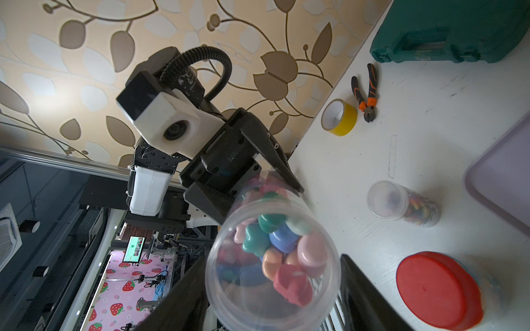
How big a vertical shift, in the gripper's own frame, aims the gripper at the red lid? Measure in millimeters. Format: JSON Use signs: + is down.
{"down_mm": 115}

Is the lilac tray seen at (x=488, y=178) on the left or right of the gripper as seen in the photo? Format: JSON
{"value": "right"}

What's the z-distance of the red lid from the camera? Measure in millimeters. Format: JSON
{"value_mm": 197}

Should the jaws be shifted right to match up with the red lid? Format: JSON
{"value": true}

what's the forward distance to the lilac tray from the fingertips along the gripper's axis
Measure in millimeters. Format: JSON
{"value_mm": 171}

